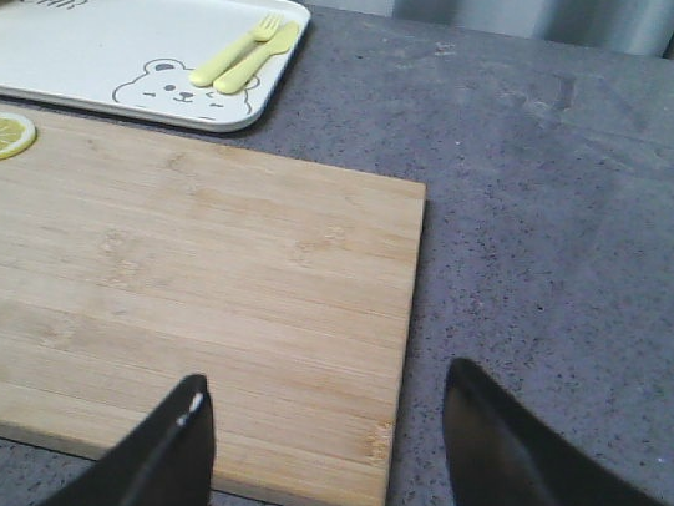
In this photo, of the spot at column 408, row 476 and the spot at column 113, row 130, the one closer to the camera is the spot at column 408, row 476.
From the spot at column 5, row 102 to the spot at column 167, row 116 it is 0.132 metres.
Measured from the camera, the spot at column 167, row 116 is 0.474 metres away.
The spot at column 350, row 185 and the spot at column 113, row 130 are 0.177 metres apart.
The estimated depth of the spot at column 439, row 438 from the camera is 0.301 metres.
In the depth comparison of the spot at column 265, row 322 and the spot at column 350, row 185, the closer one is the spot at column 265, row 322.
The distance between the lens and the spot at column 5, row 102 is 0.483 metres.
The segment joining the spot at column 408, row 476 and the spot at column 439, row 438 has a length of 0.027 metres.
